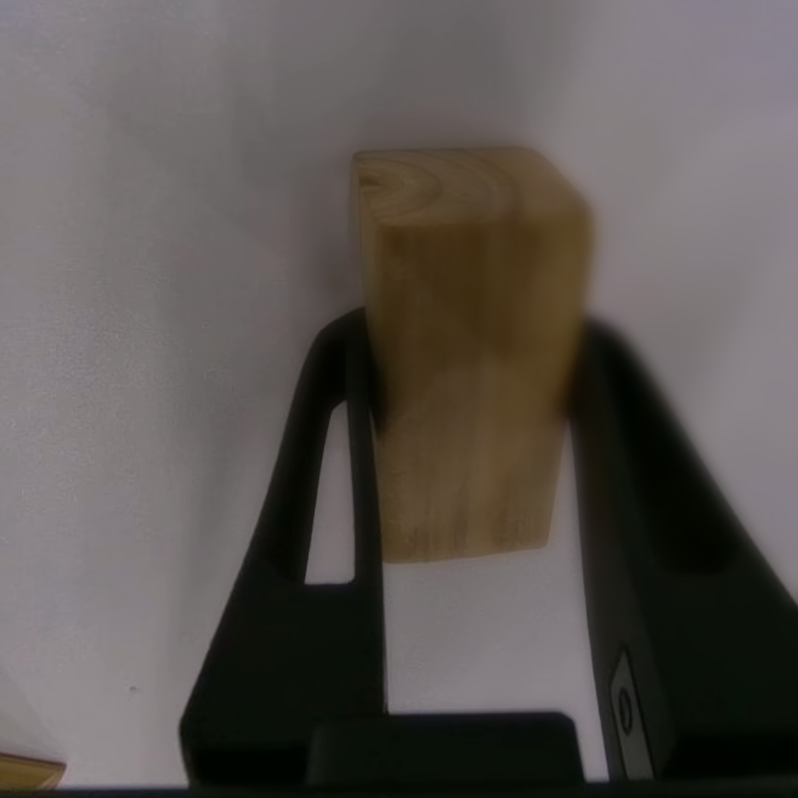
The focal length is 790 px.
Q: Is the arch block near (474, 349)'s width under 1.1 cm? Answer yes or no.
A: No
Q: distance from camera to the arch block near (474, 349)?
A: 10 cm
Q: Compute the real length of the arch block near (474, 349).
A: 6 cm
